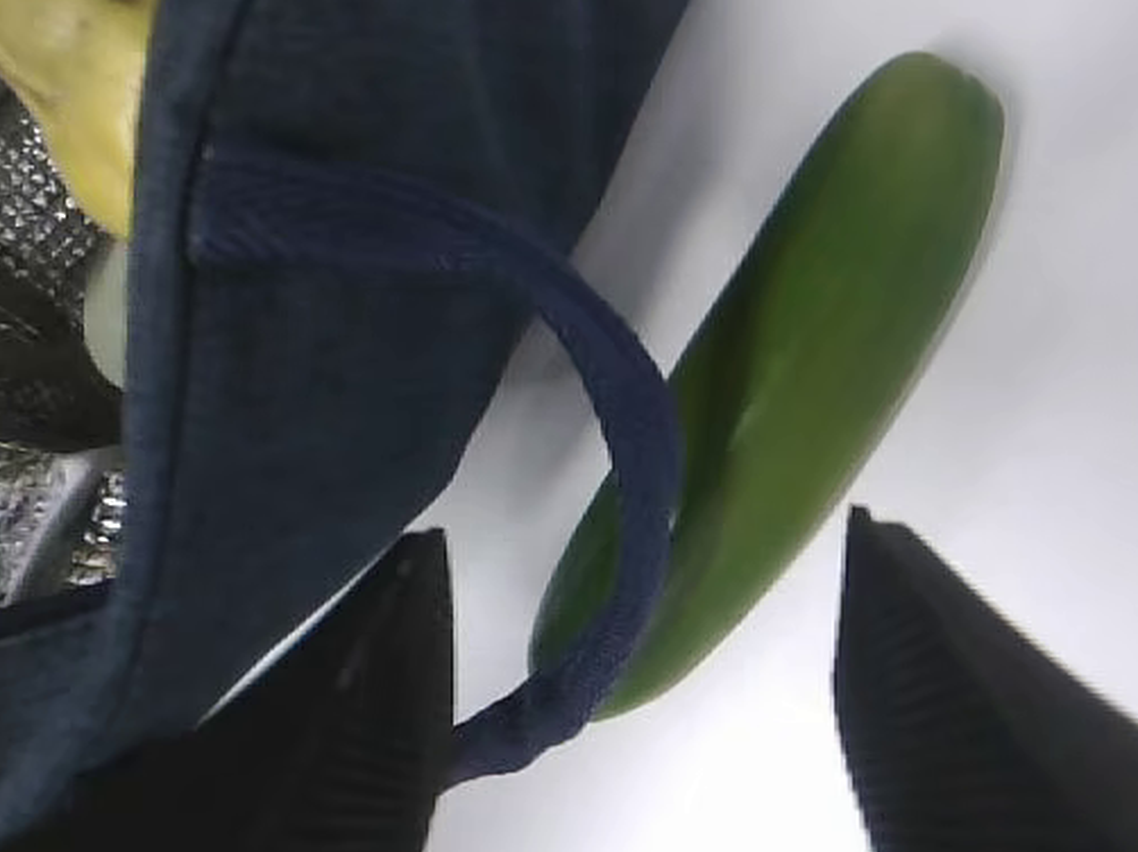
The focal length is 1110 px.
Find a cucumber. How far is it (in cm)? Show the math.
Location: (799, 368)
Edge pixels: (694, 340), (871, 450)
Span in pixels = √((871 − 694)² + (450 − 340)²) = 208 px
Actual span ≈ 4.7 cm
Depth = focal length × actual span / span in pixels = 1110 × 4.7 / 208 = 25.1 cm
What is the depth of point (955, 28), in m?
0.278
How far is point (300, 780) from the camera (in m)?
0.073
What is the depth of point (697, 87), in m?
0.299
